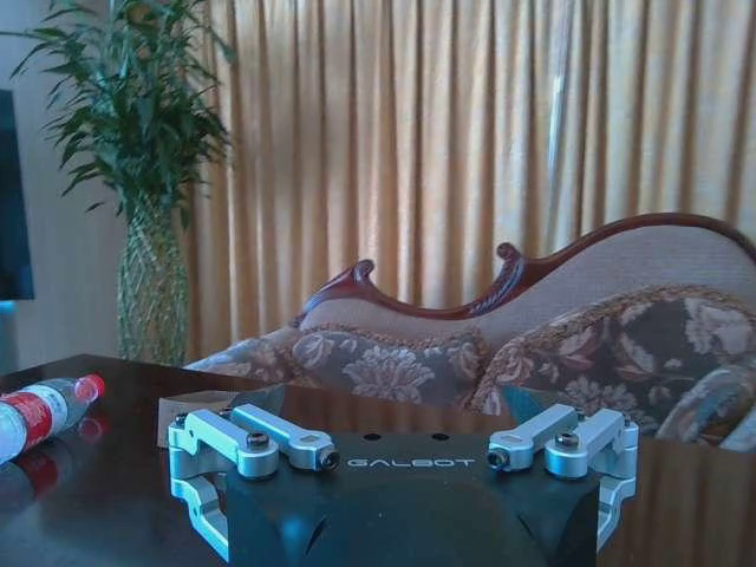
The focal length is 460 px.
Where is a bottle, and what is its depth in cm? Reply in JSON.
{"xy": [49, 406], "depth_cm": 49.8}
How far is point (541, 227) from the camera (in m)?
2.11
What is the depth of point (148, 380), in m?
0.70
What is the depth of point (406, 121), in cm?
226.8
